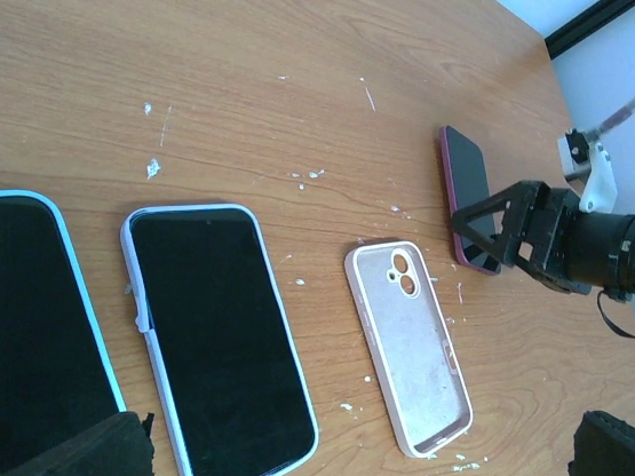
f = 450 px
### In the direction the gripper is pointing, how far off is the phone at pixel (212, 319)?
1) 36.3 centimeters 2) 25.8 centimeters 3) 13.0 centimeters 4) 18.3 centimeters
3

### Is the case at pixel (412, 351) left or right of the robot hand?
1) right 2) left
1

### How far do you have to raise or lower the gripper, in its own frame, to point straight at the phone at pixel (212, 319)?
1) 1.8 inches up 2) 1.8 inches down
2

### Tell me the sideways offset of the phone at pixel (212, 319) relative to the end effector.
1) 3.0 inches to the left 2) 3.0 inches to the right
1

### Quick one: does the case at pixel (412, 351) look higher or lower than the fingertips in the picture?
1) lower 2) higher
2

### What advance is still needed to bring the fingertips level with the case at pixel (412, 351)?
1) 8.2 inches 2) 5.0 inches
1

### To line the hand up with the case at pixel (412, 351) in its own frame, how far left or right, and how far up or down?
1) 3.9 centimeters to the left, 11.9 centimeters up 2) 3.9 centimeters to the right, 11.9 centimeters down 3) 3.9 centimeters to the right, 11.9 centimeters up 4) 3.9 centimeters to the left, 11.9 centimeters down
2

